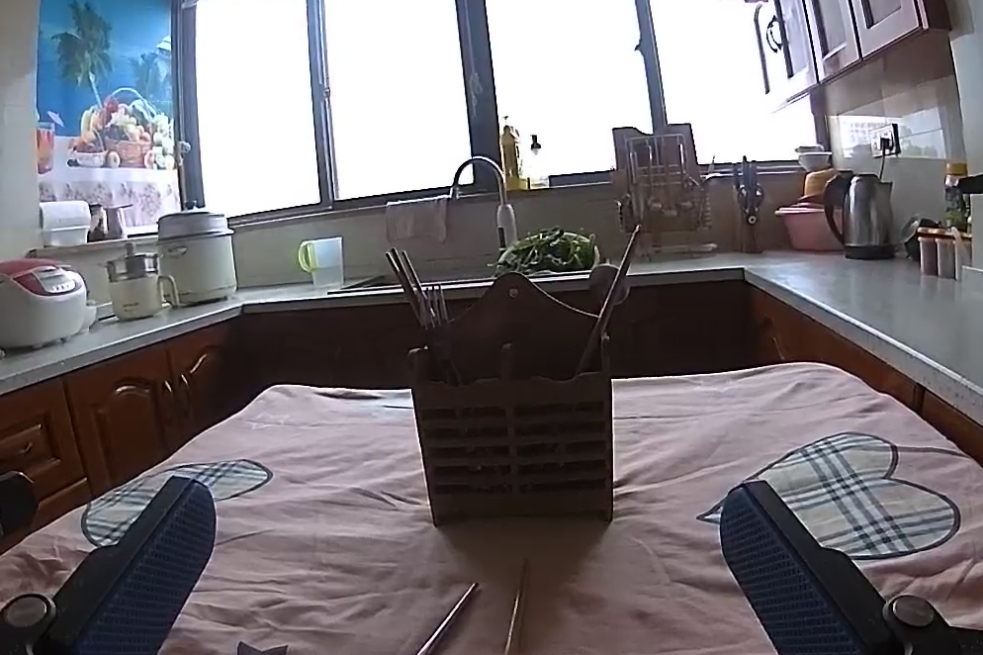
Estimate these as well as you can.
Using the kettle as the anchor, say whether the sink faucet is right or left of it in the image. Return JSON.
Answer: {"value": "left"}
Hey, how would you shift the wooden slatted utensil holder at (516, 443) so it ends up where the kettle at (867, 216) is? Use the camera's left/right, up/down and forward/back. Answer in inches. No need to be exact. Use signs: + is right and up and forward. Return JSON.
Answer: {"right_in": 40, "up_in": 13, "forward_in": 35}
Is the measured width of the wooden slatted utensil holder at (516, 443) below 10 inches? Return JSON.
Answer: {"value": true}
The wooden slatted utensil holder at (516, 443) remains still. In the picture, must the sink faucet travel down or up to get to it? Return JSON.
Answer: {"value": "down"}
